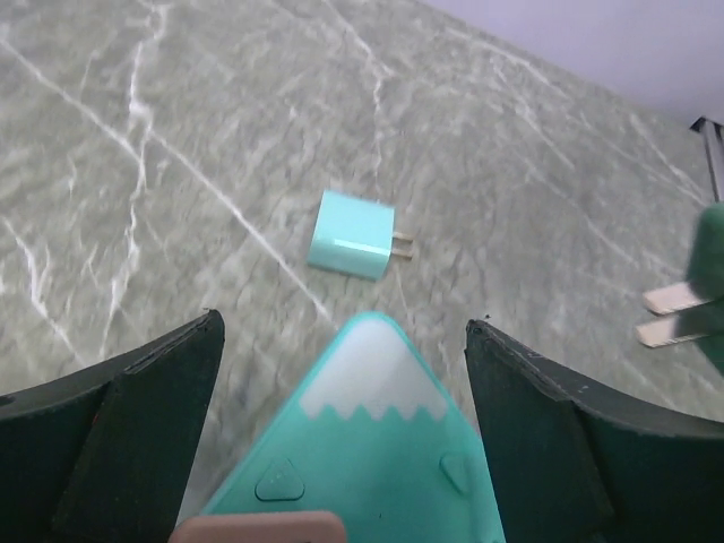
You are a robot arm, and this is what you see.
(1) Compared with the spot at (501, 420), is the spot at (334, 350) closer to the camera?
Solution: No
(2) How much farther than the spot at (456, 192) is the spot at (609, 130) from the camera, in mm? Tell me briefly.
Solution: 119 mm behind.
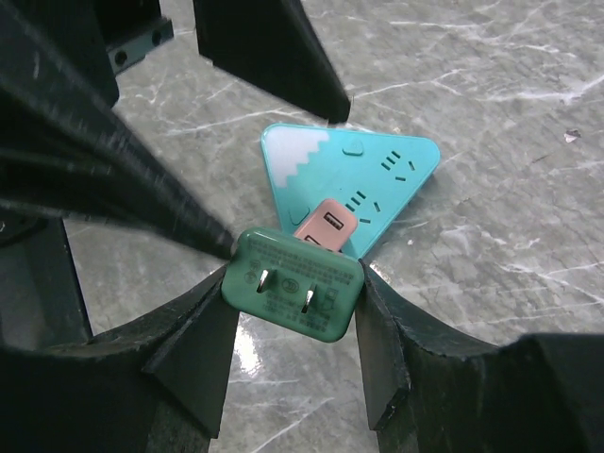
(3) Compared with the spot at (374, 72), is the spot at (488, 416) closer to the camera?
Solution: Yes
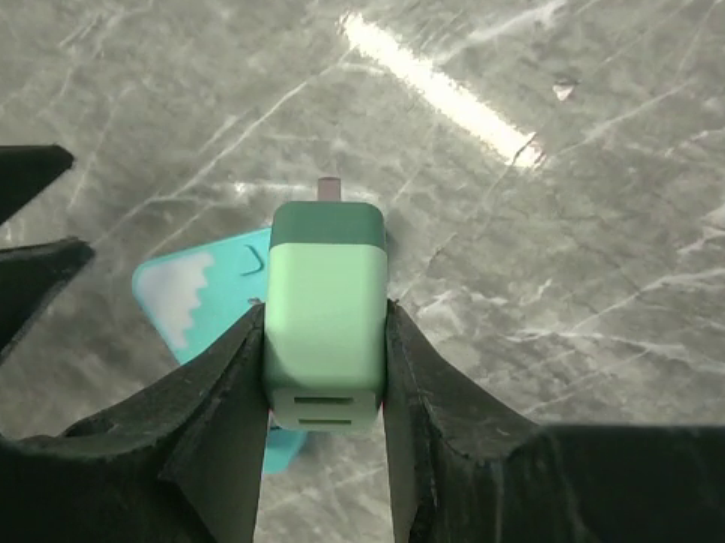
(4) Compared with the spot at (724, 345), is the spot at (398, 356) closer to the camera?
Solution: Yes
